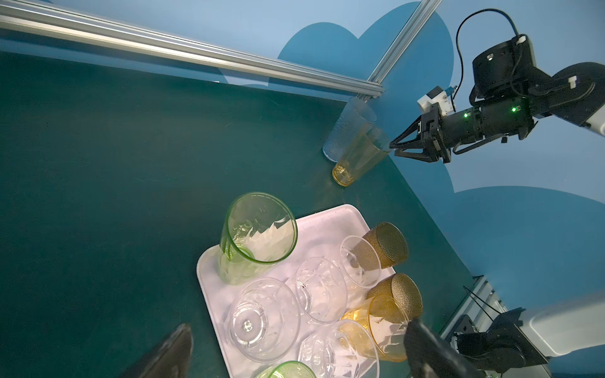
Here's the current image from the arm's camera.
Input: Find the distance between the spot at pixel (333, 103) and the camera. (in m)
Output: Close to 0.740 m.
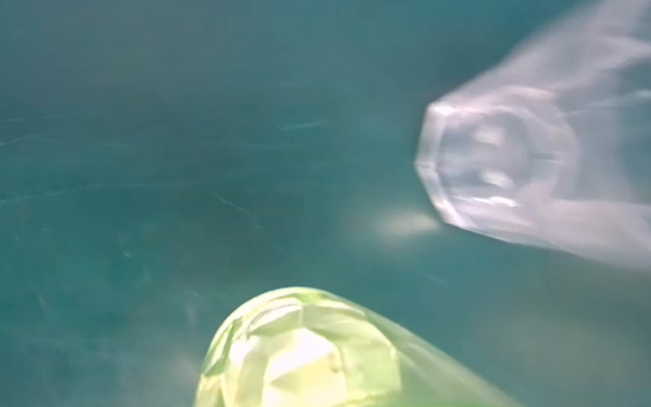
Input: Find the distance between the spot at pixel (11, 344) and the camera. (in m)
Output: Close to 0.179 m.
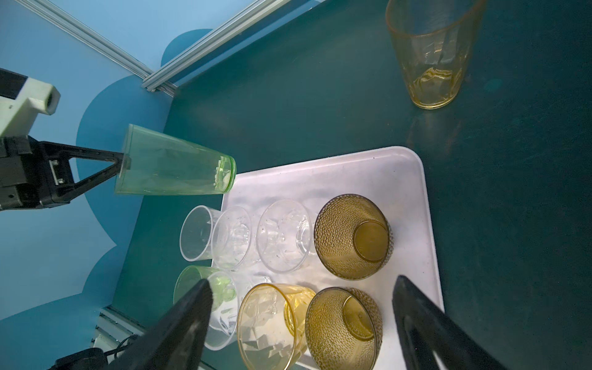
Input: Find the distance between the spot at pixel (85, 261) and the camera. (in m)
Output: Close to 0.579 m.
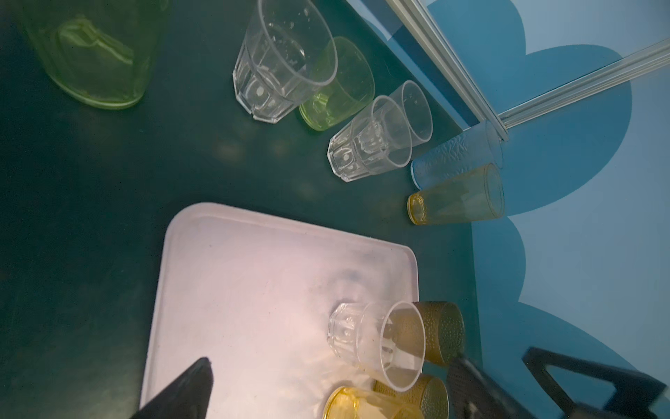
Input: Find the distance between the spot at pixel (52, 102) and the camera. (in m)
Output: Close to 0.166 m.
